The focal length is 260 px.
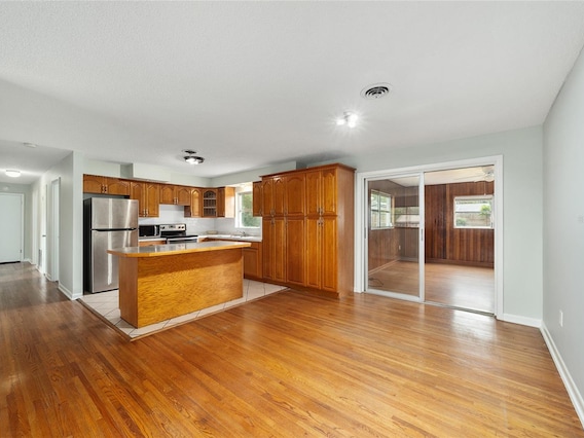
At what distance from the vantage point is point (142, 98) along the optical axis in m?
2.42

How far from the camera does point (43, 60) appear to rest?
1.82 metres

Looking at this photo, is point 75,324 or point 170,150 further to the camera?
point 170,150

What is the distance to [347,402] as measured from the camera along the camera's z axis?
1863 millimetres

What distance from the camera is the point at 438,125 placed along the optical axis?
10.6 feet

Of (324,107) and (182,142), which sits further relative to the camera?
(182,142)

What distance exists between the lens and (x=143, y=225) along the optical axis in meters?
5.64

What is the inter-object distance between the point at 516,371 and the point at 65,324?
4779 mm

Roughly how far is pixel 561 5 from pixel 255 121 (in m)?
2.46

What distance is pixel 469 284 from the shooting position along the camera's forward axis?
523 centimetres

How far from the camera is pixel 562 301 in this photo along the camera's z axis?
2.29 m

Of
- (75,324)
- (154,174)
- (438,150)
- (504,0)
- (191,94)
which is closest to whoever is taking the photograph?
(504,0)

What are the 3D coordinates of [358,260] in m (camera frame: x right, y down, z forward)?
(1.17, 0.74, 4.72)

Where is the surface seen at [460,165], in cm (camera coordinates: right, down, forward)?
(235, -76, 376)

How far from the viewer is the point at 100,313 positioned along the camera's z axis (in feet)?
11.7

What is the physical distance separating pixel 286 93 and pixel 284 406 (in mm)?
2482

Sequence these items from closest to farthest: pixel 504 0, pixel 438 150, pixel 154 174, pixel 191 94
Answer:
pixel 504 0
pixel 191 94
pixel 438 150
pixel 154 174

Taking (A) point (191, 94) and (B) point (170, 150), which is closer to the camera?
(A) point (191, 94)

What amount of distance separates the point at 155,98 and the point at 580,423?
3981 mm

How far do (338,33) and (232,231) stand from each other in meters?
5.77

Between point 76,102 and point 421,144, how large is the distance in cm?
430

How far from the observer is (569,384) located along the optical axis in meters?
2.01

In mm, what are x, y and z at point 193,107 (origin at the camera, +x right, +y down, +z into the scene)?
(-996, -1128, 2642)
